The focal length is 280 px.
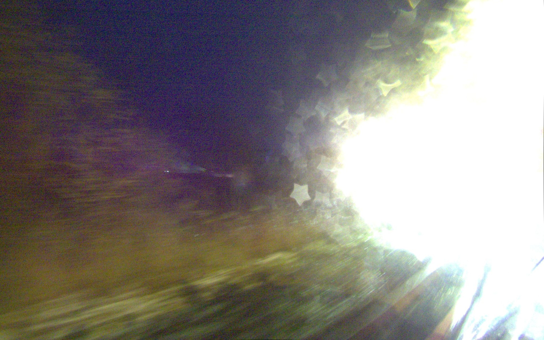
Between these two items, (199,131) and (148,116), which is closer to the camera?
(148,116)

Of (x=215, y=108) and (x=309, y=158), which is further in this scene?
(x=215, y=108)

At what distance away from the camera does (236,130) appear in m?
31.1

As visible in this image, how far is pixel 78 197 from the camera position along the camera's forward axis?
4.75m

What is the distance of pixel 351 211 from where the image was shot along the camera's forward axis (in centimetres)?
821

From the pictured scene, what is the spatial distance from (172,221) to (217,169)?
43.9 ft

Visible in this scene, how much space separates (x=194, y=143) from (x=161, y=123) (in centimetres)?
4381

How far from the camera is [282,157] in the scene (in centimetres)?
4135

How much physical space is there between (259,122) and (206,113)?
12.6 metres

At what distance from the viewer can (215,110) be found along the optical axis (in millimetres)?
48049

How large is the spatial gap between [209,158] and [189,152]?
1677 cm

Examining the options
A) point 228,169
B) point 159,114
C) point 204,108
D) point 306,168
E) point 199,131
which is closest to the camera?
point 159,114

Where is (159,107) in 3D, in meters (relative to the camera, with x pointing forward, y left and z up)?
(10.97, 4.26, 2.22)

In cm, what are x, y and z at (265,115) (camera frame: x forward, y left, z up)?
(6328, 74, 1107)

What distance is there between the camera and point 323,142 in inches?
1153

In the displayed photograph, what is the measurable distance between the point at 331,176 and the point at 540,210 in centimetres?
1551

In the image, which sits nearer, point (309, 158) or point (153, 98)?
point (153, 98)

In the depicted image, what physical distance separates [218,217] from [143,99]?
20.6 m

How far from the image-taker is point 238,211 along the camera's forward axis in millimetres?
27557

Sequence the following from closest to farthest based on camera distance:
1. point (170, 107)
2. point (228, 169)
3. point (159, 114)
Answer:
point (159, 114)
point (170, 107)
point (228, 169)

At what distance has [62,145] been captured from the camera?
214 inches

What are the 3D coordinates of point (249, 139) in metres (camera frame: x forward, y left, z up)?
(27.87, 1.90, 2.59)

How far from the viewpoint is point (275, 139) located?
6194 centimetres
